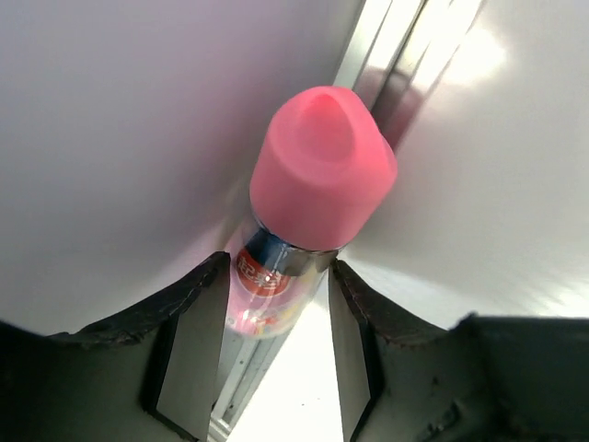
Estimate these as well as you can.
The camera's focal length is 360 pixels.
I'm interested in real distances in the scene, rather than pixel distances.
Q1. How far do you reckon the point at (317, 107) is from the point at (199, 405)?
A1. 90 millimetres

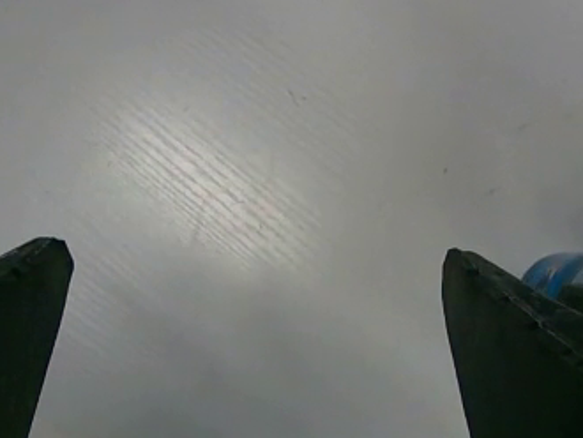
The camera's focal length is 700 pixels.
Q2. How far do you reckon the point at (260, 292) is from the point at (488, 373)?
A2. 238 millimetres

